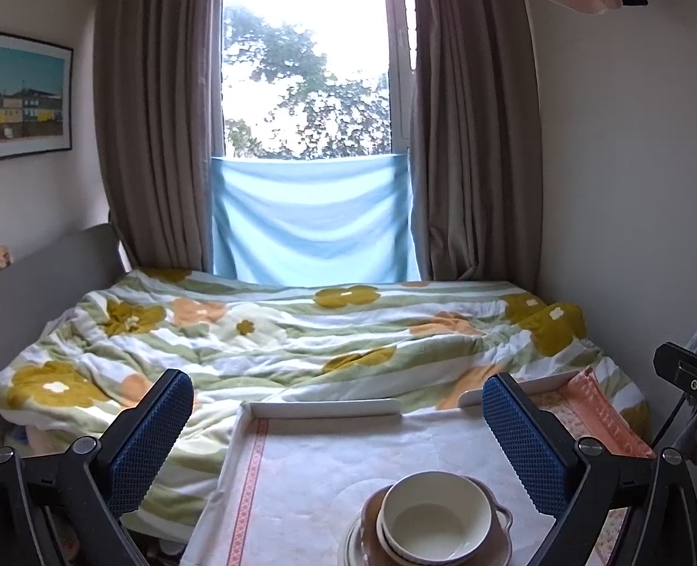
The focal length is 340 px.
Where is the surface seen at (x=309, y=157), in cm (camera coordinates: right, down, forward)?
(-20.4, -66.0, 171.7)

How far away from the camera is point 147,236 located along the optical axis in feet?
5.156

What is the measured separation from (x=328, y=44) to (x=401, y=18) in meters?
0.439

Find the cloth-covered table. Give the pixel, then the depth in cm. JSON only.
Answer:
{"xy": [295, 486], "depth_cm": 44.2}

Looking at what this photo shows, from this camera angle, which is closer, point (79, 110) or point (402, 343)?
point (402, 343)

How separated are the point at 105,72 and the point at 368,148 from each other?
1637 mm

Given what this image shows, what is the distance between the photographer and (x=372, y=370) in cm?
91.4

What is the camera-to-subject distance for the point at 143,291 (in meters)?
1.401

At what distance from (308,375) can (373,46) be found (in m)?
1.707

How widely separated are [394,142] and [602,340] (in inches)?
54.53

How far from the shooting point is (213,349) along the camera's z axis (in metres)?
1.128

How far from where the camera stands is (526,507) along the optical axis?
37.3cm

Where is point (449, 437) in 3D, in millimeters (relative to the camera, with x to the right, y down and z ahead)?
(173, 262, 522)

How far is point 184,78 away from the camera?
1380 mm

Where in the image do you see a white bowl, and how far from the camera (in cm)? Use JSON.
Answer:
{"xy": [437, 522], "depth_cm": 32.5}

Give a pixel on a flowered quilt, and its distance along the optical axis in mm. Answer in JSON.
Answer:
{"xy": [295, 336], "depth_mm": 1221}

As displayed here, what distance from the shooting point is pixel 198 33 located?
4.327ft

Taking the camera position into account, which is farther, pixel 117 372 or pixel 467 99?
pixel 467 99

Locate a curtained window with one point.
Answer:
(306, 63)

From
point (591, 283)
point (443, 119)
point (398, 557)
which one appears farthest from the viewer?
point (443, 119)

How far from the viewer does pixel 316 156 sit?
171.6 centimetres
